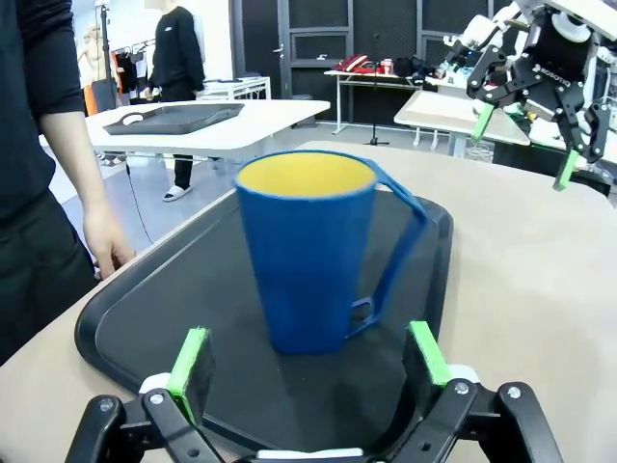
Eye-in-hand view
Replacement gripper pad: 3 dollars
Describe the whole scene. A blue mug with a yellow interior sits on a black tray on a pale table, with a gripper's green-tipped fingers in front of it. Another robot arm reaches in from the upper right, and a person in dark clothes stands at the left. Behind them is a bright room with more tables, another person in black and a clothes rack.
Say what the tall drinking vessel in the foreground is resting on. The blue mug is resting on a black tray.
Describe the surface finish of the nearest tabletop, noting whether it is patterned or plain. Plain and smooth, pale beige
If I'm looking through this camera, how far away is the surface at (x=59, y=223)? It's about 34.4 cm away.
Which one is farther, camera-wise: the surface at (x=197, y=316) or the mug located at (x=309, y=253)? It would be the surface at (x=197, y=316).
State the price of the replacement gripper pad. 3 dollars
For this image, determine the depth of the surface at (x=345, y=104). Roughly 435.1 cm from the viewpoint.
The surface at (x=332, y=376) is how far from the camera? Its depth is about 21.1 cm.
